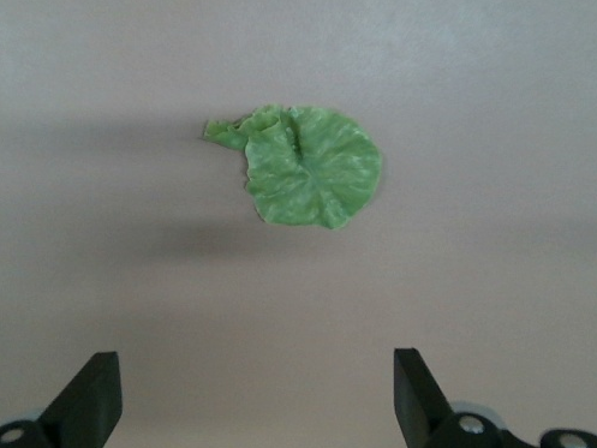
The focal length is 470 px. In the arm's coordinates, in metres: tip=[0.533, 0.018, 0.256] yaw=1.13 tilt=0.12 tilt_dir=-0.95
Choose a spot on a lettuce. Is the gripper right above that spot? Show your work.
Lettuce: pixel (308, 165)
Spot straight below the gripper: (291, 190)
Offset right in the picture ~ 0.015 m
Offset up in the picture ~ 0.024 m
Picture right, in the arm's axes = (cos(yaw), sin(yaw)) = (cos(1.13), sin(1.13)) = (0.427, 0.904)
Picture up, in the arm's axes = (-sin(yaw), cos(yaw)) = (-0.904, 0.427)
Move = offset right * picture right + offset up * picture up = 0.015 * (0.427, 0.904) + 0.024 * (-0.904, 0.427) = (-0.015, 0.024) m
Goal = tip + move = (0.533, 0.018) + (-0.015, 0.024) = (0.518, 0.042) m
Distance to move = sqrt((-0.015)**2 + 0.024**2) = 0.028 m
Lined up (within 0.02 m)? 0.028 >= 0.02, so no
